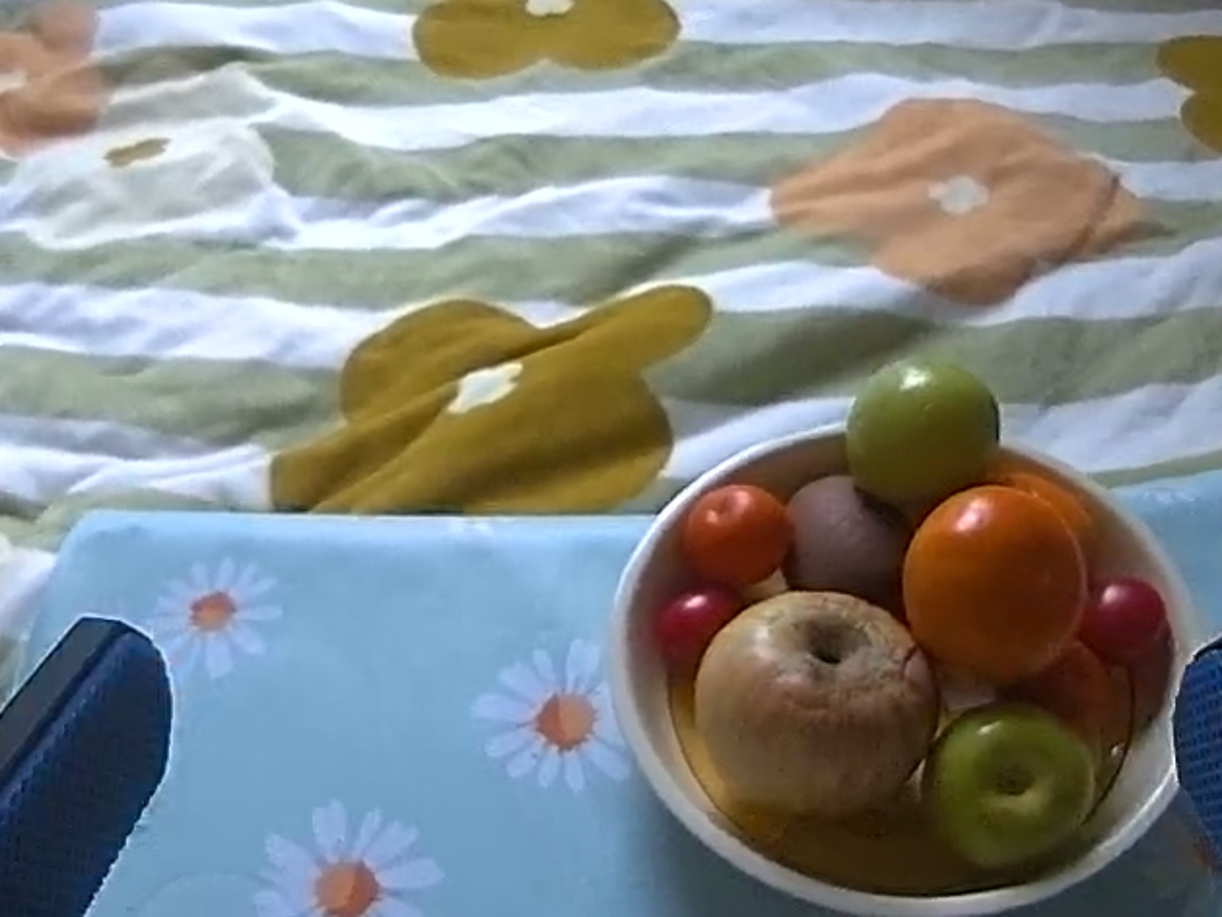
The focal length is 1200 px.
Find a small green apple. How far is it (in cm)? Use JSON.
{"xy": [1011, 783], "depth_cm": 31.5}
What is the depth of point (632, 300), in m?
0.82
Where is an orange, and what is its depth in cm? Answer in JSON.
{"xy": [995, 577], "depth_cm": 33.2}
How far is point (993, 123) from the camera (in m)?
1.00
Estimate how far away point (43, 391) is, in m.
0.78
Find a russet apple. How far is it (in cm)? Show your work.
Position in the image: (816, 698)
Endpoints: (694, 701), (939, 711)
Apparent span = √((939 - 694)² + (711 - 701)²) = 245 px
Actual span ≈ 7.1 cm
Depth = focal length × actual span / apparent span = 1200 × 7.1 / 245 = 34.8 cm
